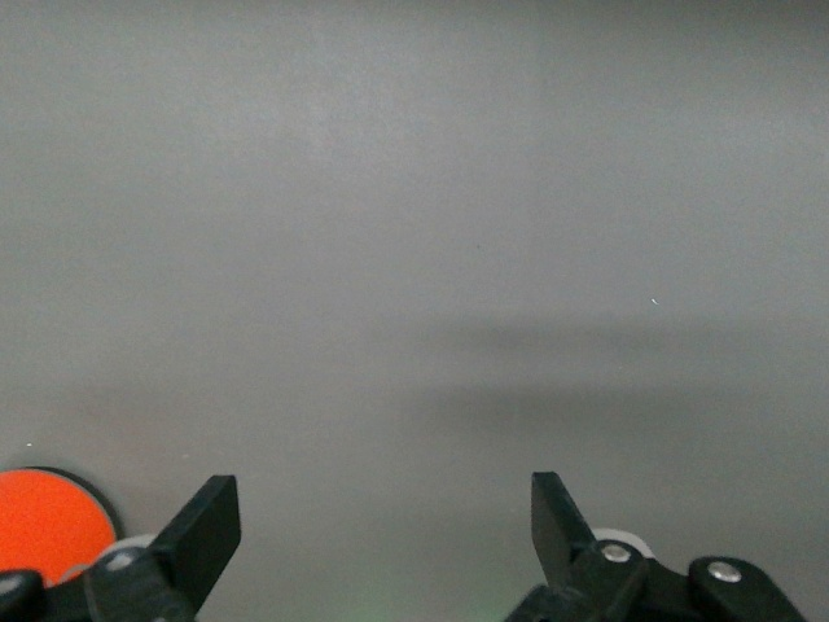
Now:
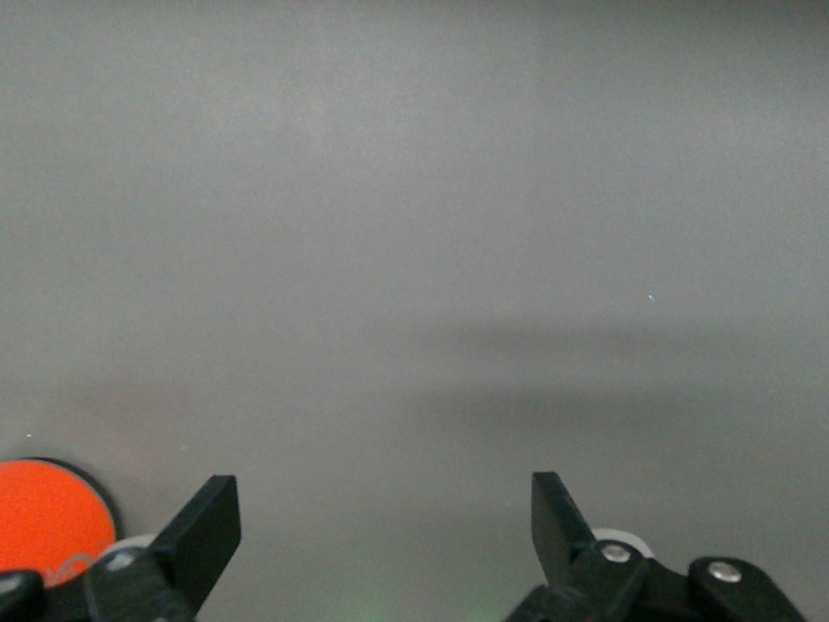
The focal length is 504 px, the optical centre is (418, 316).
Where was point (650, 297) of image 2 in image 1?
[653, 301]
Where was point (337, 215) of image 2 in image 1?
[337, 221]
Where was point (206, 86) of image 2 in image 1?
[205, 92]
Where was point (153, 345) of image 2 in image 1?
[153, 352]
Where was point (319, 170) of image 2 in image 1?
[319, 176]
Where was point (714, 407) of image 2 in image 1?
[718, 411]
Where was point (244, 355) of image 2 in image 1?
[244, 362]
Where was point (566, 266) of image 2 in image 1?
[568, 270]
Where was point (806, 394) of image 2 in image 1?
[810, 397]
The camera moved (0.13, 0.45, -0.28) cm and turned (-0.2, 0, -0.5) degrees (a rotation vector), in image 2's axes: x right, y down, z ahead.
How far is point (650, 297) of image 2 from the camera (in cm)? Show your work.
In image 1: (653, 301)
Lens distortion: small
Corrected for the turn = (653, 301) rotated by (0.2, 0, 0.5) degrees = (653, 301)
Parallax in y = 301 - 297 = 4 px, too small to triangulate
Depth ≈ 52.6 cm
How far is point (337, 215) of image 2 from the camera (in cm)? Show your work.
In image 1: (337, 221)
Lens distortion: small
Corrected for the turn = (337, 221) rotated by (0.2, 0, 0.5) degrees = (338, 218)
Parallax in y = 218 - 215 = 3 px, too small to triangulate
Depth ≈ 51.9 cm
